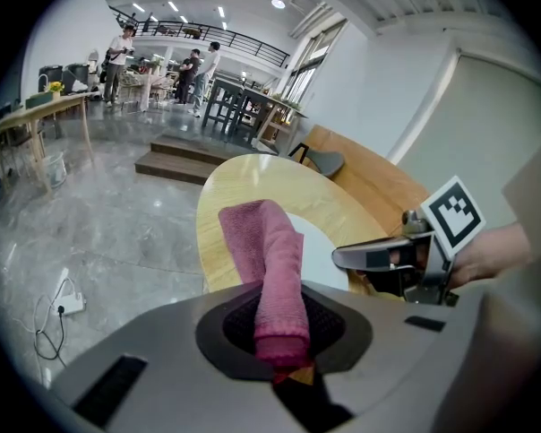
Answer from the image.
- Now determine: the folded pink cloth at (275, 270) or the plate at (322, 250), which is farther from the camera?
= plate
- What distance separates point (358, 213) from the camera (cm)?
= 41.0
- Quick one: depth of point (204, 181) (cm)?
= 128.4
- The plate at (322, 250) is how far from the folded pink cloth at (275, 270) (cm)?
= 12.6
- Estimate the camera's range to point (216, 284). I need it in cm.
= 11.1
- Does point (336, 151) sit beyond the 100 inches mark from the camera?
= No
